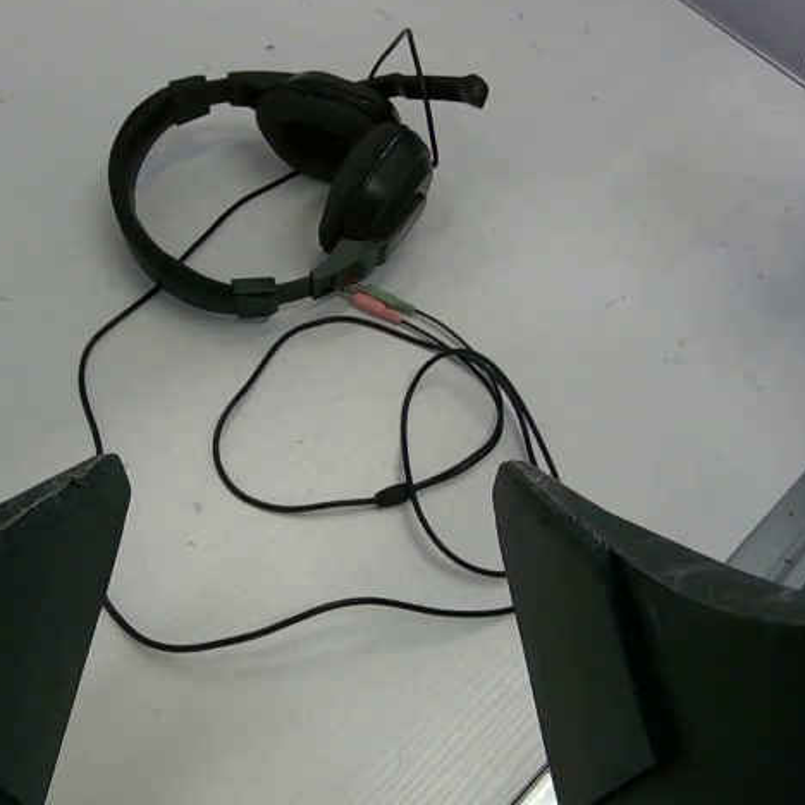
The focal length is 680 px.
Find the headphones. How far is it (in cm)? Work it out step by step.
Location: (334, 129)
Edge pixels: (112, 197), (425, 191)
Apparent span = sqrt((425 - 112)^2 + (197 - 191)^2) = 313 px
Actual span: about 18.4 cm
Depth = focal length * actual span / apparent span = 680 * 18.4 / 313 = 40.0 cm
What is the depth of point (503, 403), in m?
0.400
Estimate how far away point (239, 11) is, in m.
0.531
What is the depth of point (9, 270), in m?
0.396
